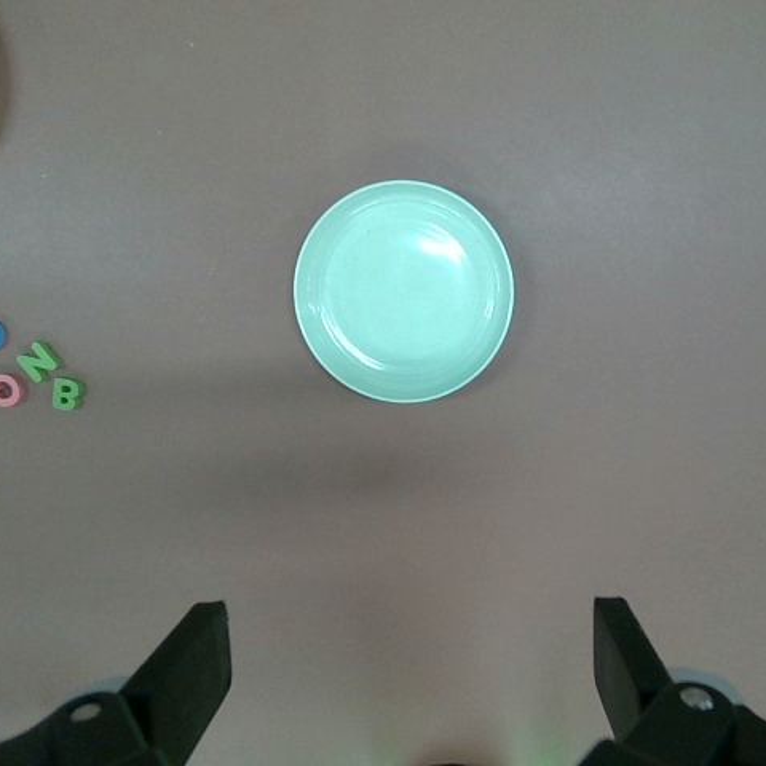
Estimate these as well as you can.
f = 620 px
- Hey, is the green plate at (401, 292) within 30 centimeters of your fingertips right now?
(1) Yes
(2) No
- 2
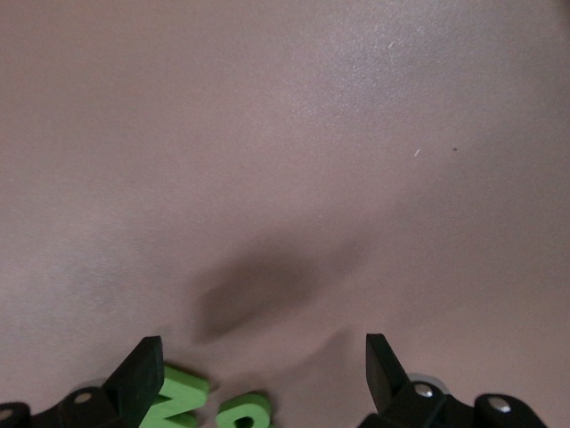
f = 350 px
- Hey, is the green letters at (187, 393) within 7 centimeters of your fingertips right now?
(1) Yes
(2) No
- 1
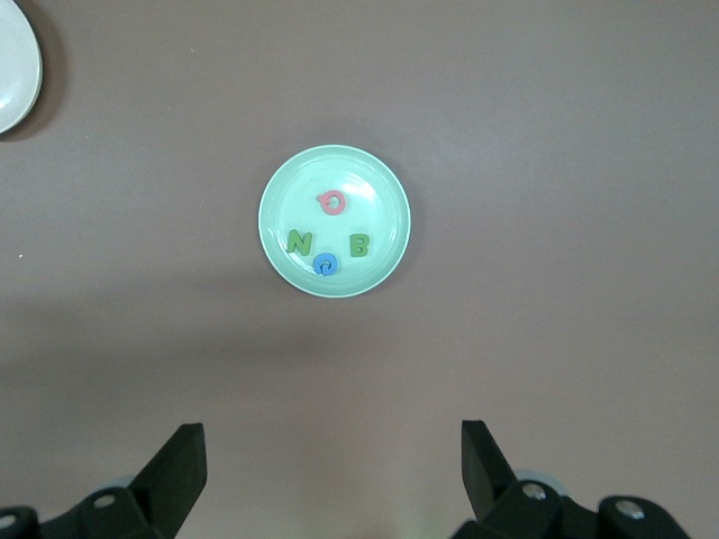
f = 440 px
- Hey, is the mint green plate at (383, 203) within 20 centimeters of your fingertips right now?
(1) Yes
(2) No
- 2
